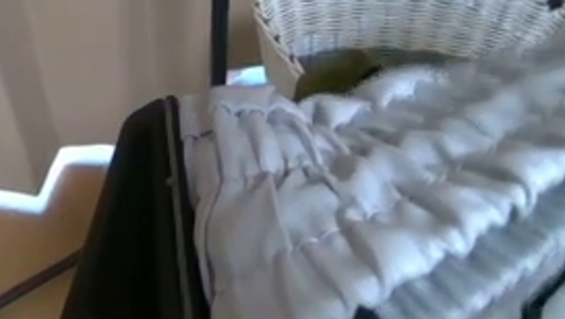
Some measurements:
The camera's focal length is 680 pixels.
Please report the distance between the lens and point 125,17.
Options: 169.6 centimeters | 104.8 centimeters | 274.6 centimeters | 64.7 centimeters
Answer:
104.8 centimeters
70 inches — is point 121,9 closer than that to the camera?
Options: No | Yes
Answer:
Yes
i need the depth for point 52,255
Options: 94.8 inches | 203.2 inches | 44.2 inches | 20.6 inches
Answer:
44.2 inches
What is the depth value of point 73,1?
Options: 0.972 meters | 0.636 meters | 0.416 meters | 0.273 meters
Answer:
0.972 meters
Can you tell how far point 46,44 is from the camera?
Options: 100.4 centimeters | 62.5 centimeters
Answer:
100.4 centimeters
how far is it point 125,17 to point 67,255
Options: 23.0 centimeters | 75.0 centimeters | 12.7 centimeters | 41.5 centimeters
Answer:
41.5 centimeters
